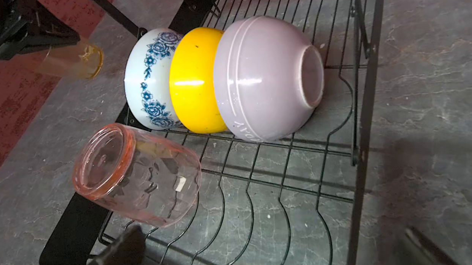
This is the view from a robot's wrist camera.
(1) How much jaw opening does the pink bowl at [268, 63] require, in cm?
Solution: 9.7 cm
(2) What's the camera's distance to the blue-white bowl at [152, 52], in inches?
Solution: 10.6 in
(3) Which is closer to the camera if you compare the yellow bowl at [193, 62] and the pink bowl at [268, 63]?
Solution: the pink bowl
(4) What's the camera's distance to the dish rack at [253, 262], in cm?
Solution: 23.7 cm
